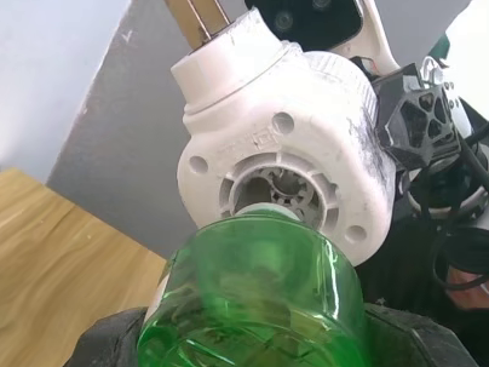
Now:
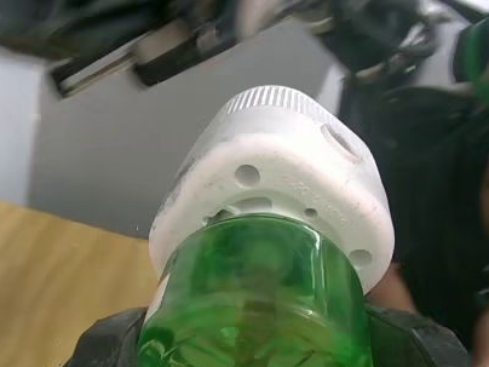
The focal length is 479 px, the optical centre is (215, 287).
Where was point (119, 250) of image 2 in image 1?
[127, 252]
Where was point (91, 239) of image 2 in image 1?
[105, 235]
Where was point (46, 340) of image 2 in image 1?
[45, 316]
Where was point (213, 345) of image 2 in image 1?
moved
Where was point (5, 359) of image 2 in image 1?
[5, 322]
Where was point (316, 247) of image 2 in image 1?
moved
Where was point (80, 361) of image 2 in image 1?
on the gripper
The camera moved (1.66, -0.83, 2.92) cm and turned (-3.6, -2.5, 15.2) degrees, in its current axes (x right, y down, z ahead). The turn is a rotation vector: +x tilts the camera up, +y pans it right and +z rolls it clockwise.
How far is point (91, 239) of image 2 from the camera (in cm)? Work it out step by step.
Match in image 1: (105, 235)
Lens distortion: small
Corrected for the turn = (105, 235) rotated by (3.6, 2.5, -15.2) degrees = (112, 233)
Disparity in x = 112 − 91 = 21 px
Pixels from centre = 112 − 215 = -103 px
Depth = (focal length × move right − pixels from centre × move ahead) ÷ disparity = (479 × 1.66 − (-103) × 2.92) ÷ 21 = (795.14 − (-300.76)) ÷ 21 = 1095.9 ÷ 21 = 52.2 cm
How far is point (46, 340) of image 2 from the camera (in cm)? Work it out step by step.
Match in image 1: (45, 316)
Lens distortion: small
Corrected for the turn = (45, 316) rotated by (3.6, 2.5, -15.2) degrees = (78, 326)
Disparity in x = 78 − 46 = 32 px
Pixels from centre = 78 − 215 = -137 px
Depth = (focal length × move right − pixels from centre × move ahead) ÷ disparity = (479 × 1.66 − (-137) × 2.92) ÷ 32 = (795.14 − (-400.04)) ÷ 32 = 1195.18 ÷ 32 = 37.3 cm
